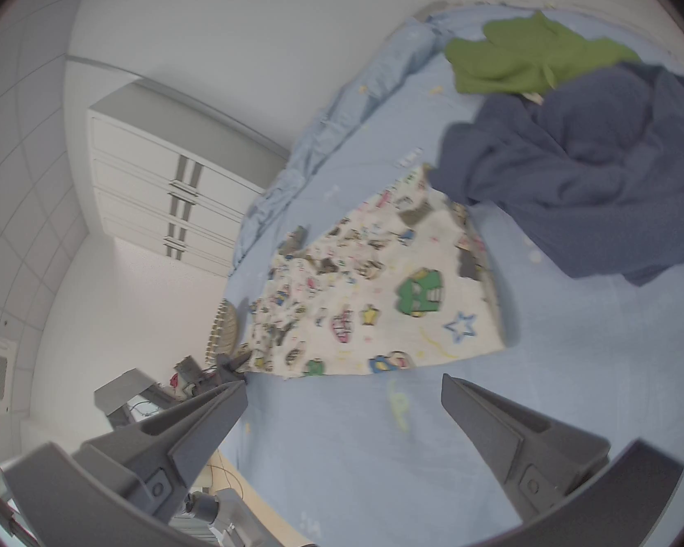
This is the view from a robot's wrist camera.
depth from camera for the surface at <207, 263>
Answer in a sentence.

The camera is separated from the surface at <207, 263> by 216.3 cm.

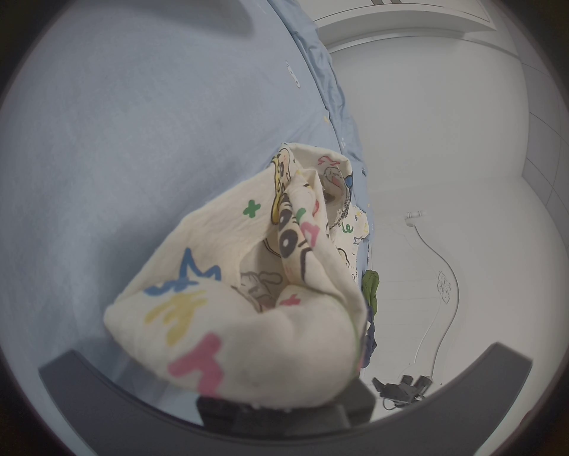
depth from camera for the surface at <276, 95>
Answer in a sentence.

The camera is separated from the surface at <276, 95> by 12.2 cm.

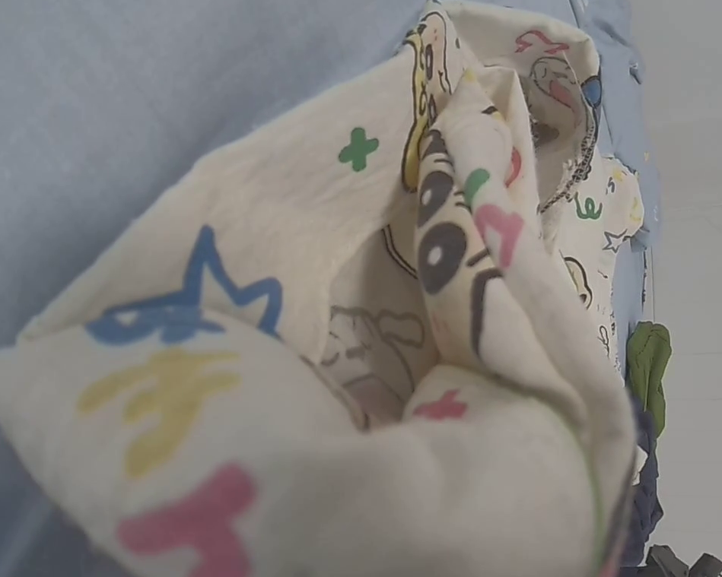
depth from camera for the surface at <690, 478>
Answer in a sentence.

The camera is separated from the surface at <690, 478> by 71.0 cm.

